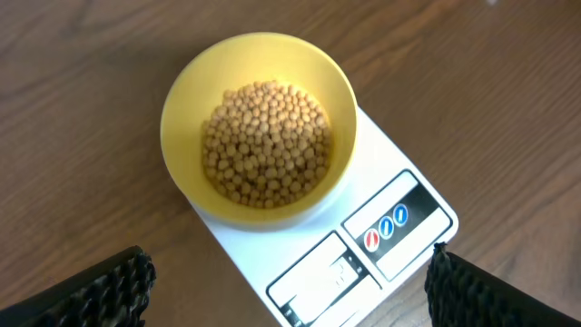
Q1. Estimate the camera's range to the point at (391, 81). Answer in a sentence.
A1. Looking through the camera, the point at (391, 81) is about 10.5 in away.

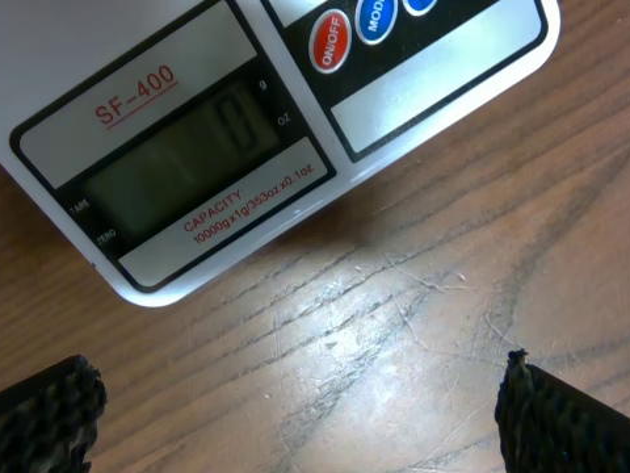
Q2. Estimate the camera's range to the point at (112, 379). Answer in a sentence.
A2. Looking through the camera, the point at (112, 379) is about 5.8 in away.

